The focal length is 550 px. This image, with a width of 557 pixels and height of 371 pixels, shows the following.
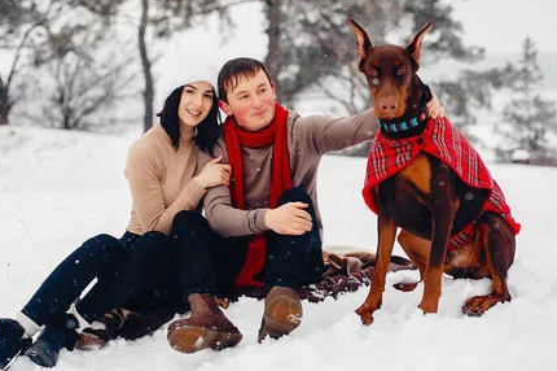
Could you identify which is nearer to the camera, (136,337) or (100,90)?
(136,337)

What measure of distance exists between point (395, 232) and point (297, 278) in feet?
1.69

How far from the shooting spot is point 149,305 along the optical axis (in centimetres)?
306

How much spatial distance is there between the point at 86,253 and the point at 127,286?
26cm

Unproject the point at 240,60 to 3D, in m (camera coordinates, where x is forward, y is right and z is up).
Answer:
(2.94, -0.21, 0.68)

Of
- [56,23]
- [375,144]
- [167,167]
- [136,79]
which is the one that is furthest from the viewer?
[136,79]

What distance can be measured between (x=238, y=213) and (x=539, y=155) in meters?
21.2

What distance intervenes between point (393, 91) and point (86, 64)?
51.8ft

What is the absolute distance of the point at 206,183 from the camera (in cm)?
281

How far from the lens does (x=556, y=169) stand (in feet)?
24.9

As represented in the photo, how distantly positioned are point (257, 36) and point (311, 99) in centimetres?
475

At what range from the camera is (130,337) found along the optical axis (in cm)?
295

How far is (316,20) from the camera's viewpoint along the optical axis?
42.5ft

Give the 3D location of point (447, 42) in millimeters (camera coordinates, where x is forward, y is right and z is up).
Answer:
(16467, 5062, 4291)

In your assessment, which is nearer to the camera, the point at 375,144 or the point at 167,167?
the point at 375,144

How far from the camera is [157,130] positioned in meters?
3.10

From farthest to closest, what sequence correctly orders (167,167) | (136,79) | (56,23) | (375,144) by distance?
(136,79) → (56,23) → (167,167) → (375,144)

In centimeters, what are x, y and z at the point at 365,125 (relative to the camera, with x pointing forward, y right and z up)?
(293, 47, 32)

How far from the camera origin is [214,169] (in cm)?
285

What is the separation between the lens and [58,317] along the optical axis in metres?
2.67

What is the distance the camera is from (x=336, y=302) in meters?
2.98

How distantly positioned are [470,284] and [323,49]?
12.5 m

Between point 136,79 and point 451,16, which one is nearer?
point 451,16
